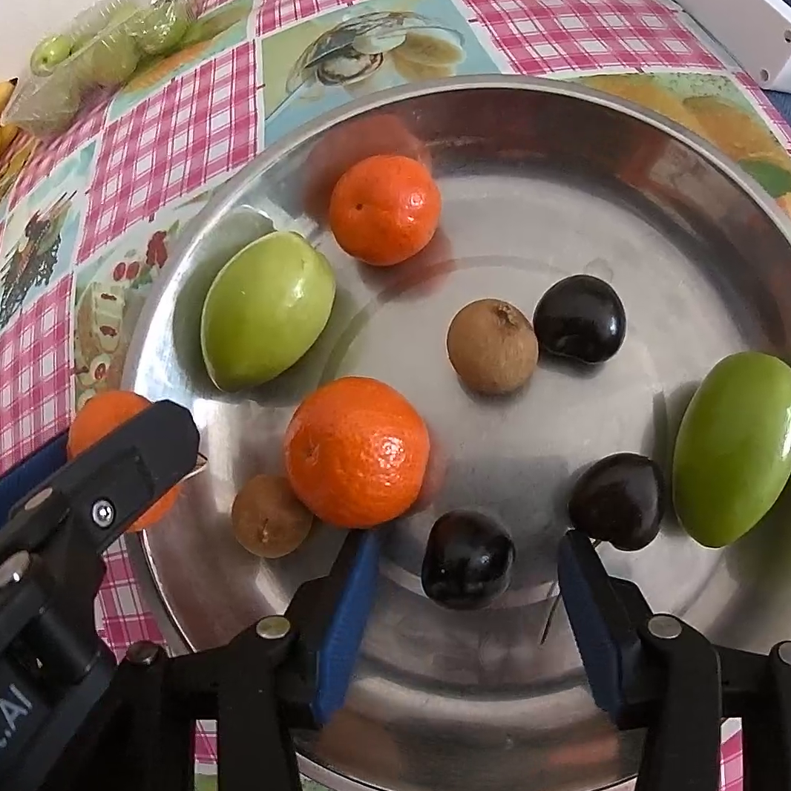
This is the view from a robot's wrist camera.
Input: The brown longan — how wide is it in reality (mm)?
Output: 24
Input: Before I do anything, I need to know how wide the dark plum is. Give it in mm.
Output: 23
